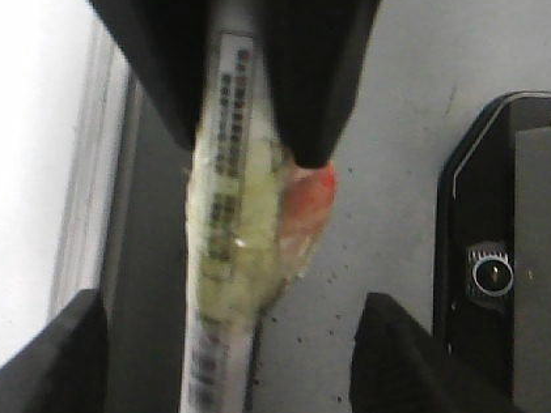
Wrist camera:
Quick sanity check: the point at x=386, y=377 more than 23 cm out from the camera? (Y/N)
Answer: N
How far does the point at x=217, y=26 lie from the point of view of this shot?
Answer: 9.1 cm
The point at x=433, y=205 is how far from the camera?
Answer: 106.5 cm
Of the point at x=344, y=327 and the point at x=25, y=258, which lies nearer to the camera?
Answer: the point at x=25, y=258
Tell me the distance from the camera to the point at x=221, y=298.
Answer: 11.4 cm
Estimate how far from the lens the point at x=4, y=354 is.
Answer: 26.1 cm
